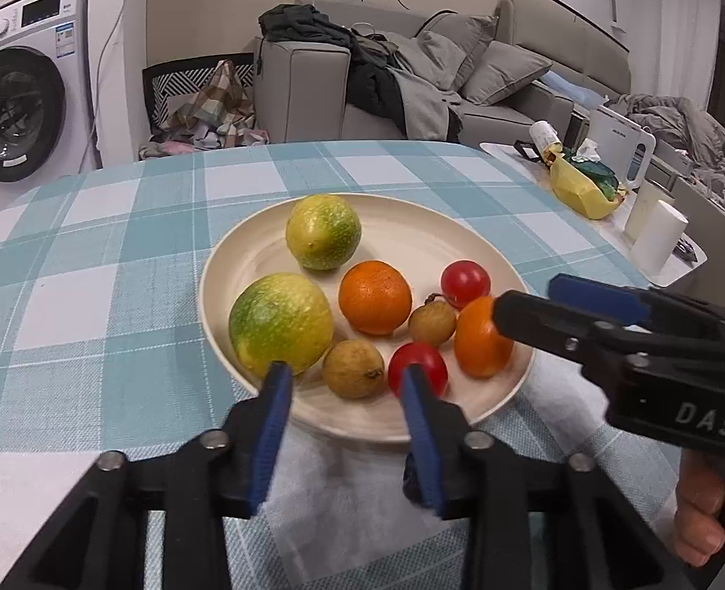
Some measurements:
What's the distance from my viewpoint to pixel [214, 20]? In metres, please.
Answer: 1.109
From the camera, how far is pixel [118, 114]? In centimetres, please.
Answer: 85.3
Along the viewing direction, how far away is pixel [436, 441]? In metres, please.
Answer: 0.081
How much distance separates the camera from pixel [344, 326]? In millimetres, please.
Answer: 201
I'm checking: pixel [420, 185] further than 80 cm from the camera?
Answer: nope
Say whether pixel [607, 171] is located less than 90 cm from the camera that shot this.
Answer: yep
